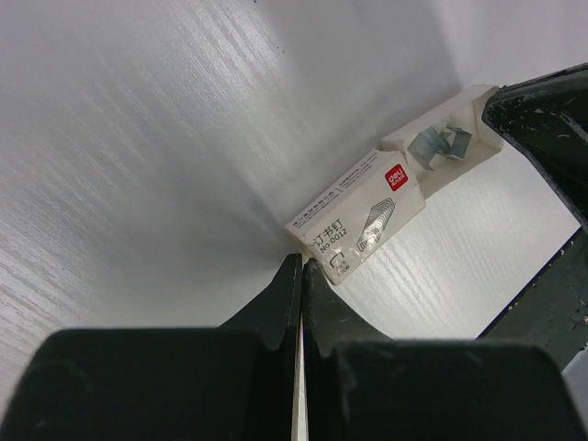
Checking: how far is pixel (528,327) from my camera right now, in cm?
About 25.6 cm.
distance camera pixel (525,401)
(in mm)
It's roughly 30 mm from the lens.
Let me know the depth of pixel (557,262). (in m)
Depth: 0.248 m.
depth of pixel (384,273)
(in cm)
The camera is 17.9 cm from pixel (384,273).
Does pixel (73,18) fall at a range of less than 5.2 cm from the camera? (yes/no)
No
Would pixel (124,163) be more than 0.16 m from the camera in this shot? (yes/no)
No
